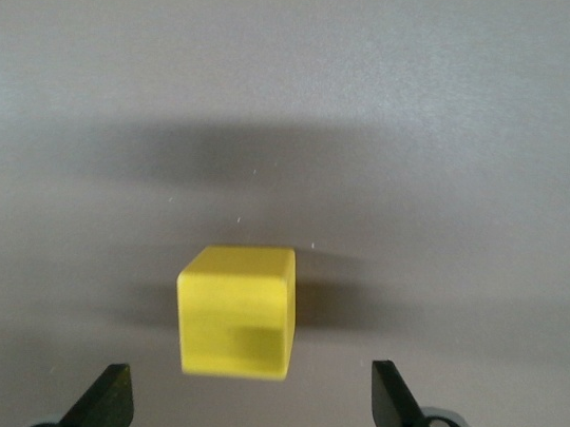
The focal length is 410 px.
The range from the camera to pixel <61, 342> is 252 mm.
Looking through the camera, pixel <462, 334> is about 225 mm away.
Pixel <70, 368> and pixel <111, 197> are 118 mm apart.
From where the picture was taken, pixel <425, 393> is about 234 mm away.
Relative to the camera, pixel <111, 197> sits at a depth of 231 mm.
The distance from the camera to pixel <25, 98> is 225 mm.
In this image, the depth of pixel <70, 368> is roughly 255 mm.
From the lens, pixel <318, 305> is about 230 mm away.
